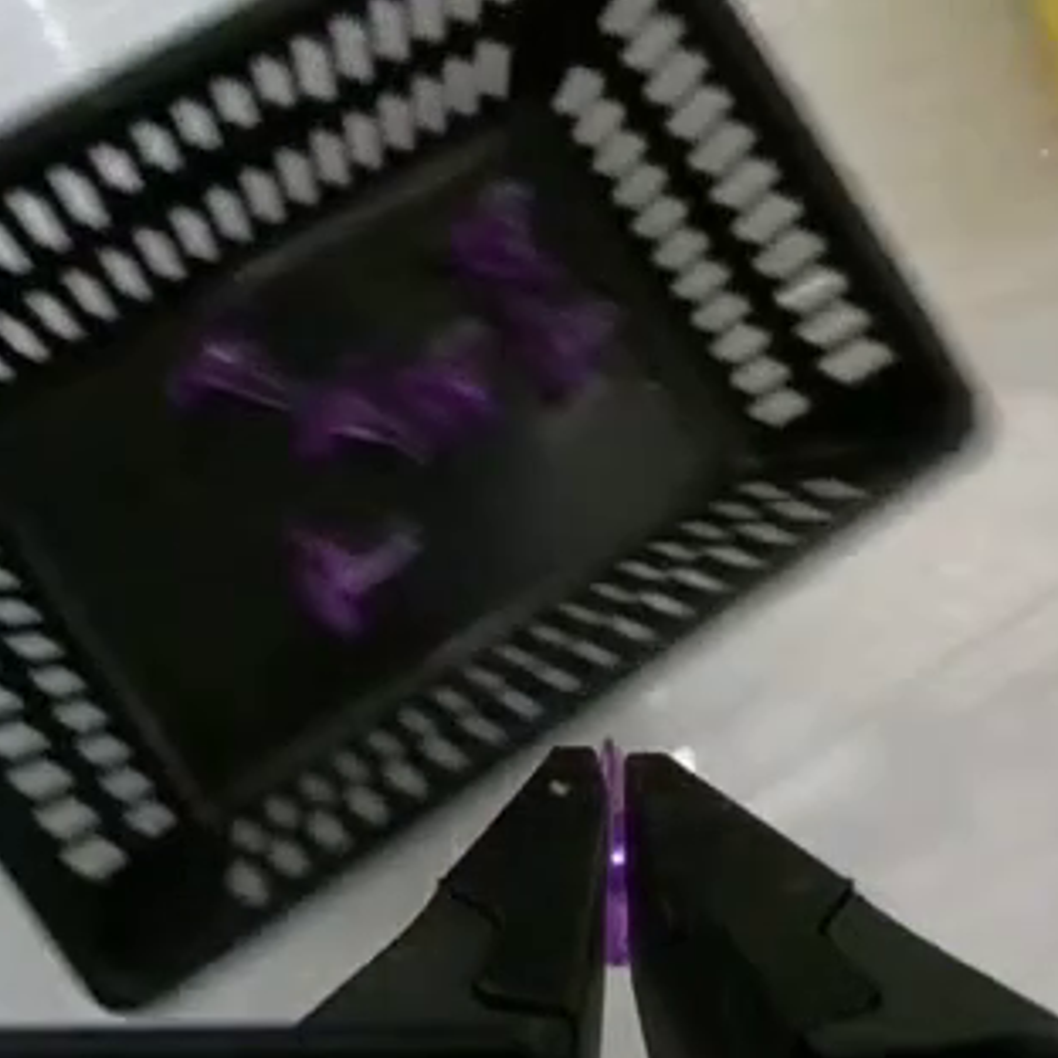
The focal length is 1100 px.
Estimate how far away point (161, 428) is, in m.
0.199
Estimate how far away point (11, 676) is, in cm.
16.8
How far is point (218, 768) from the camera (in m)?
0.197
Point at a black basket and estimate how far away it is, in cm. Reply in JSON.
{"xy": [184, 747], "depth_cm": 19.7}
